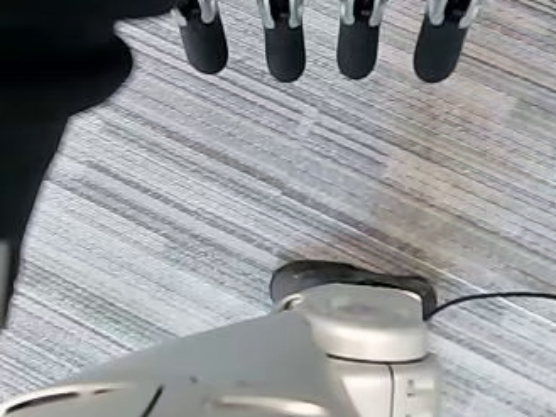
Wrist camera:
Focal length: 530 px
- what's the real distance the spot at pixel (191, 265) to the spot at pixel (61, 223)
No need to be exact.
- 0.16 meters
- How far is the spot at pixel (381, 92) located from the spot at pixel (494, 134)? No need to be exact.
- 0.13 meters
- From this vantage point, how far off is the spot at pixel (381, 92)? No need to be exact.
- 0.58 meters
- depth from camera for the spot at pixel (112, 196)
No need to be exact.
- 0.62 meters
